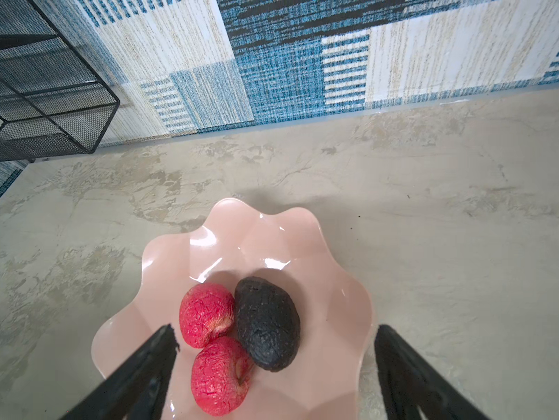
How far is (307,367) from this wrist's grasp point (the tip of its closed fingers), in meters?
0.151

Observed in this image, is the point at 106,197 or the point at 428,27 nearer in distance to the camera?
the point at 428,27

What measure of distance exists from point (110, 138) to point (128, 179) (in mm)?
169

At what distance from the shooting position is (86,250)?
0.379m

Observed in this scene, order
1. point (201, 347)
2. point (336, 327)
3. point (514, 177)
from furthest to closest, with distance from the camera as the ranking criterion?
point (514, 177) → point (201, 347) → point (336, 327)

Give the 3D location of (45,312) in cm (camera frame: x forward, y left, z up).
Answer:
(33.5, 33.8, -13.9)

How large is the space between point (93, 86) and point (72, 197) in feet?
0.677

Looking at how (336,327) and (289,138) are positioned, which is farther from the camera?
(289,138)

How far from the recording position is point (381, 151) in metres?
0.353

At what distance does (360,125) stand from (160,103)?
0.388 metres

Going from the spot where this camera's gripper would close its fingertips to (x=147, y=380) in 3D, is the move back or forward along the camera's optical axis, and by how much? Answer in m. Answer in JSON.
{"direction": "back", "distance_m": 0.020}

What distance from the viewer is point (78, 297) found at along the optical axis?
33.6cm

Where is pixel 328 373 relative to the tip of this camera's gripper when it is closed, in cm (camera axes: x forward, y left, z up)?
(10.3, -4.3, -7.8)

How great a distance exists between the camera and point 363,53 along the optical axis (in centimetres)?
36.6

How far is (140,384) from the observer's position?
7.1 centimetres

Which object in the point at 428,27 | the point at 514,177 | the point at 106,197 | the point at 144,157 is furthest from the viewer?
the point at 144,157

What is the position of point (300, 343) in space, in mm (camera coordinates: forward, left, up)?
(233, -20, -122)

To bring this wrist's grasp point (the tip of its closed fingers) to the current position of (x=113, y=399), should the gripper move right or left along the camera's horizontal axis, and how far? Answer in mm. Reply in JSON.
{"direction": "left", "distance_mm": 40}

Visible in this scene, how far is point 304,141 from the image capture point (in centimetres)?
39.9

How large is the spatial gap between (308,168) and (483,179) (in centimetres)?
22.0

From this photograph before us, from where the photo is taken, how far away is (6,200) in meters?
0.515

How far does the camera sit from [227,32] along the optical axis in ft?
1.182

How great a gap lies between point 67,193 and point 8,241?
0.124 meters

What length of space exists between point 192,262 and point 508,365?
12.46 inches

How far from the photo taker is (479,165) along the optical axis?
0.308 m

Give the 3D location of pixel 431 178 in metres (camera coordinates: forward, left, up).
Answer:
(0.312, -0.198, 0.039)

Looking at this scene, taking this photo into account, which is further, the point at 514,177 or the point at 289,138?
the point at 289,138
